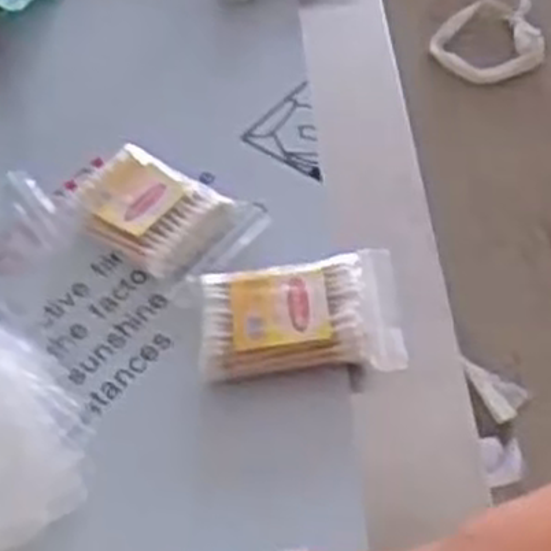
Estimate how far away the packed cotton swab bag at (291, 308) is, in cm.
49.3
